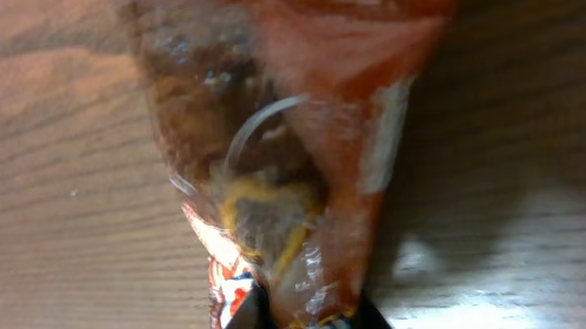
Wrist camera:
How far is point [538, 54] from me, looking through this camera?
It's about 2 inches away.
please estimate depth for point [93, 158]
It's about 4 inches away.
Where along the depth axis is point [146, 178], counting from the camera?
Roughly 4 inches.
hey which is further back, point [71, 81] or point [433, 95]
The more distant is point [71, 81].
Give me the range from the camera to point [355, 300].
Its depth is about 3 inches.
